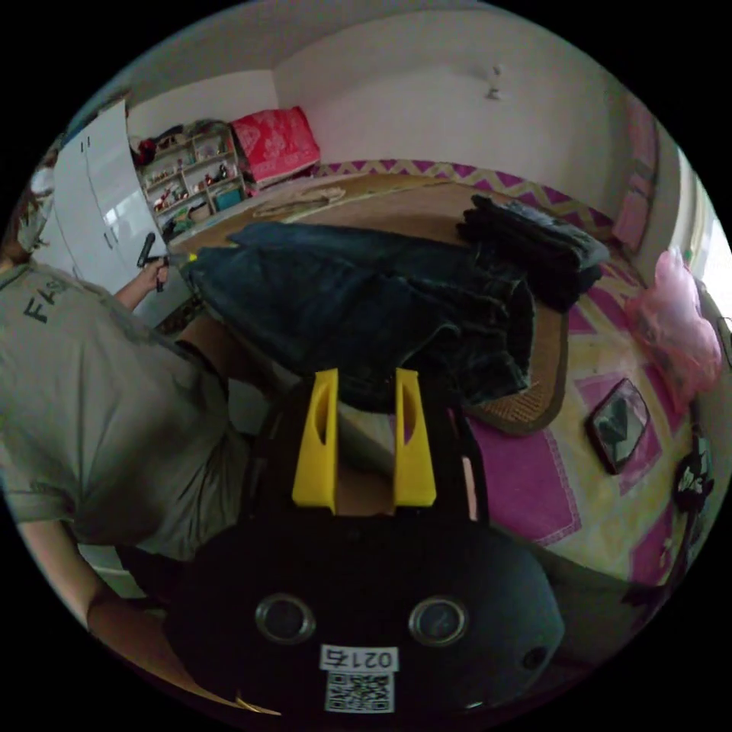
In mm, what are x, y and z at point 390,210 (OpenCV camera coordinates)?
(84, -607, 683)

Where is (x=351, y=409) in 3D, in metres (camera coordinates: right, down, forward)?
(-0.018, 0.043, 0.246)

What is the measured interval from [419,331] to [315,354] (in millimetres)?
140

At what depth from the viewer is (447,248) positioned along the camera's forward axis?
43.0 cm

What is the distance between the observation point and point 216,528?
23.2 centimetres

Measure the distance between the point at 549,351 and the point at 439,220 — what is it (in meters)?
0.577

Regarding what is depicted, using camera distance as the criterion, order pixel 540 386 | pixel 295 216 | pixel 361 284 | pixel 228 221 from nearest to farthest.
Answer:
pixel 540 386 < pixel 361 284 < pixel 295 216 < pixel 228 221

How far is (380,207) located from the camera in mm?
718

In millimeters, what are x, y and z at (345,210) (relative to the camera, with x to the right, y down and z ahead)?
(-90, -641, 721)

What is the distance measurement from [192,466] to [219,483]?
0.174ft

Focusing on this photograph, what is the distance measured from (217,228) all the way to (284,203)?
530 mm

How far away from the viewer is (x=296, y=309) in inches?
13.55

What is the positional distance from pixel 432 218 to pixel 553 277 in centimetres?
48.0

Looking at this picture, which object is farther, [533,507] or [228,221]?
[228,221]

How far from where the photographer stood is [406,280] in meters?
0.334

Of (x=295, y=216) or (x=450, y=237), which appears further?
(x=295, y=216)

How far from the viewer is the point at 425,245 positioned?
0.450 m

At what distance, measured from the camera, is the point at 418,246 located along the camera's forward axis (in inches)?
17.57

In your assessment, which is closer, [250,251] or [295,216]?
[250,251]

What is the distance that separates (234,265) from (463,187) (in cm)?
156.2

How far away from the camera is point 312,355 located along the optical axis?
0.939 ft

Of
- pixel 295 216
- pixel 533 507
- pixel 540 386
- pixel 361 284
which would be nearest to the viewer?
pixel 533 507

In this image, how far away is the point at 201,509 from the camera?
236mm
